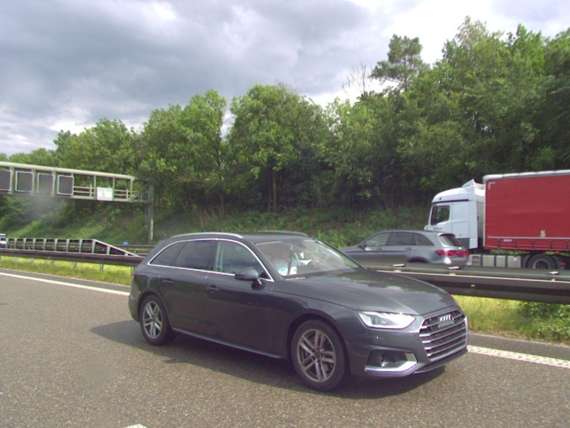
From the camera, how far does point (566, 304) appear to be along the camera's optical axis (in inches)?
260

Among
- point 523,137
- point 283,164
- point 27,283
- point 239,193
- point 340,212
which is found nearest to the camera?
point 27,283

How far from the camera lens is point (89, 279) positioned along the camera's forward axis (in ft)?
49.7

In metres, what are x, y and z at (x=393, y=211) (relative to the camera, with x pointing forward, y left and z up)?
(42.37, -9.46, 0.20)

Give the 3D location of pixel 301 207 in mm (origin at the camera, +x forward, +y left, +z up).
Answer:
(56900, -2023, 797)

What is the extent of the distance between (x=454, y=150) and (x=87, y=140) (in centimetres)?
5649

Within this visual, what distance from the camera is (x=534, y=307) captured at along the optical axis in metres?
6.90

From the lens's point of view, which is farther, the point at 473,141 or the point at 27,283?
the point at 473,141

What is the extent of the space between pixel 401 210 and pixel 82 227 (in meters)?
54.9

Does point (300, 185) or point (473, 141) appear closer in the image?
point (473, 141)

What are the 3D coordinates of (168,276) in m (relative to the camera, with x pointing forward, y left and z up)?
(6.04, 1.40, -0.73)

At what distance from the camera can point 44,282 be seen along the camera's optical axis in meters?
15.0

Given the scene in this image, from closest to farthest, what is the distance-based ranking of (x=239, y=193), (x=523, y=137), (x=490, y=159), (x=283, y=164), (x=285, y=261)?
(x=285, y=261)
(x=523, y=137)
(x=490, y=159)
(x=283, y=164)
(x=239, y=193)

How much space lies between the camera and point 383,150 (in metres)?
42.0

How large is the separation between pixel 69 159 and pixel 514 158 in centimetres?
6604

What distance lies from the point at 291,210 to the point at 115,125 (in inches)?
1520

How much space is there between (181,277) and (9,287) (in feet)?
33.2

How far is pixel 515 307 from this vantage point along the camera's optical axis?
7.85 meters

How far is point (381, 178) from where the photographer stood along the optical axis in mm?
42695

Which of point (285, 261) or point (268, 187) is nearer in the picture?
point (285, 261)

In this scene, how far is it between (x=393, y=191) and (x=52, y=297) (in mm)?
36481

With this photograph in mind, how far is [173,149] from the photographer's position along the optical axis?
55.7 m

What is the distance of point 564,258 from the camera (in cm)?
1159
